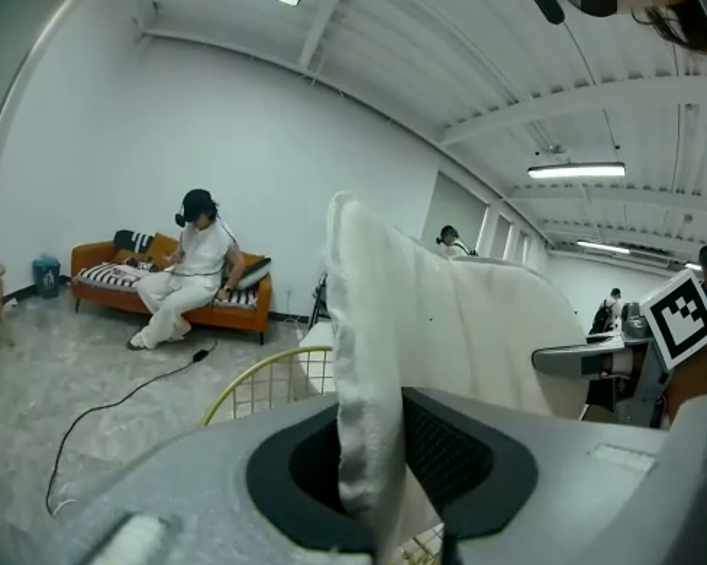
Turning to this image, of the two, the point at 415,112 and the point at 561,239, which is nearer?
the point at 415,112

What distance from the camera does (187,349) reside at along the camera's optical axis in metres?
1.37

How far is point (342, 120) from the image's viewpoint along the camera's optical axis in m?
2.15

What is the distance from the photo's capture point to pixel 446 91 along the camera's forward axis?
171.3 cm

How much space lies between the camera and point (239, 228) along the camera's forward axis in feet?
6.79

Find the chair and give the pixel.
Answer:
(262, 374)

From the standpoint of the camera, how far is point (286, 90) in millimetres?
1855

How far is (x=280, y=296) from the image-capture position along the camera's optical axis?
238.3 cm

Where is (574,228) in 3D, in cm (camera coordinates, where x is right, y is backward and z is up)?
(451.6, -311.9, 115.9)

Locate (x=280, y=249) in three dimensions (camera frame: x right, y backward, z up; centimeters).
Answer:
(-77.3, -226.8, 34.2)

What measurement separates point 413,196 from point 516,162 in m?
1.64

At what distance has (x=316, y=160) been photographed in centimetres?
217.5

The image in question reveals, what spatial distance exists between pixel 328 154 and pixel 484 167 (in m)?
2.45

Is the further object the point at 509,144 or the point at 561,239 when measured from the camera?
the point at 561,239

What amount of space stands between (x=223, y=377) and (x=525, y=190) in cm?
462.8

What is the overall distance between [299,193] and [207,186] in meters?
0.91

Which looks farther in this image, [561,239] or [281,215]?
[561,239]

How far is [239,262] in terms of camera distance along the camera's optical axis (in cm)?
159.7

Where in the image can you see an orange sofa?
(245, 317)
